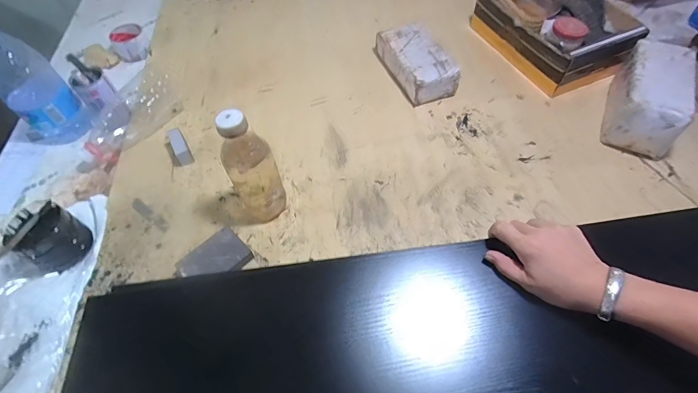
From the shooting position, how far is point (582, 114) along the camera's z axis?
2.560 ft

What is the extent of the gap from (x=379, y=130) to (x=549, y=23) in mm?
479

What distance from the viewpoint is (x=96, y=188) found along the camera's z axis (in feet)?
2.39

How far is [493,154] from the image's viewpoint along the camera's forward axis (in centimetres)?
72.6

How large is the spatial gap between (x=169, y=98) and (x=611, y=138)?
925mm

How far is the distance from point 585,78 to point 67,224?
1084 millimetres

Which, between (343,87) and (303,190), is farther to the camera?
(343,87)

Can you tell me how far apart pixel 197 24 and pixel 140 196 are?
0.59 m

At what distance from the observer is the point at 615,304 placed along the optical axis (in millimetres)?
355

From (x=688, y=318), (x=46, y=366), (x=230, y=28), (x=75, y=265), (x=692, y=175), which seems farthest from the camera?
(x=230, y=28)

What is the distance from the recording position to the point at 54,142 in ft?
2.61

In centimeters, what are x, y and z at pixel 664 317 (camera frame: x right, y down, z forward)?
(28.9, 11.1, 33.6)

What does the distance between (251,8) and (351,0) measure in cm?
28.9

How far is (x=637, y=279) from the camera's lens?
0.37m

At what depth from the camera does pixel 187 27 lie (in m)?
1.01

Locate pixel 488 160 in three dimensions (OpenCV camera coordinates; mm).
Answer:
(273, -71, 716)

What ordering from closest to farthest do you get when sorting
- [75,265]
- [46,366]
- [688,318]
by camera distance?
[688,318], [46,366], [75,265]

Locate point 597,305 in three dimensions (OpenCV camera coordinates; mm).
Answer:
(247, 108, 364)

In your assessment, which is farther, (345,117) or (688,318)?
(345,117)

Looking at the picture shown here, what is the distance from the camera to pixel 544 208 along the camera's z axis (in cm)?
64.6

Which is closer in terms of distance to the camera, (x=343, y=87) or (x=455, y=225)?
(x=455, y=225)

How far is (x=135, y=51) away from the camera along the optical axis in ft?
3.07

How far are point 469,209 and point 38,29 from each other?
1.66 metres
